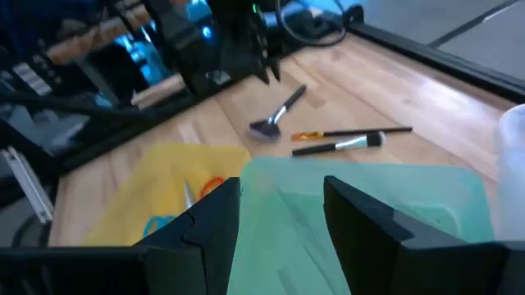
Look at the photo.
Input: How far away is the dark-handled brush near (276, 112) from the hand's fingertips?
Output: 40.6 cm
